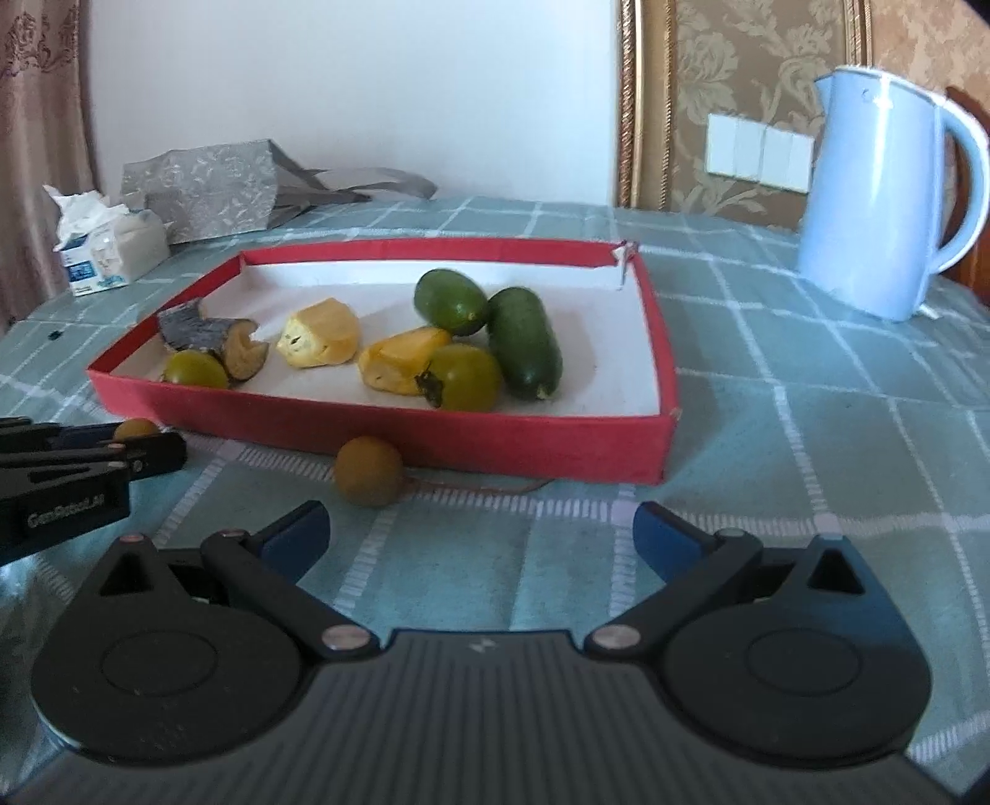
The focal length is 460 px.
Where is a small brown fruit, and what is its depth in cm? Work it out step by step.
Position in the image: (369, 476)
Opposite edges: (369, 436), (369, 506)
Size in the image = 506 − 436 = 70 px
Actual size ≈ 2.6 cm
Distance = focal length × actual size ÷ size in the image = 460 × 2.6 ÷ 70 = 17.1 cm
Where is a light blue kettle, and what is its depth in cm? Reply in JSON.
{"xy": [843, 258], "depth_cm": 31.6}
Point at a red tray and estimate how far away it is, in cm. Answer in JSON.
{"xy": [510, 443], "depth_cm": 16.8}
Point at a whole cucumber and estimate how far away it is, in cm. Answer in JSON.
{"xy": [524, 347], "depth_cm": 20.8}
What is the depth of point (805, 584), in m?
0.060
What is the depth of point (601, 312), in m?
0.284
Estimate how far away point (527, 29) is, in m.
0.554
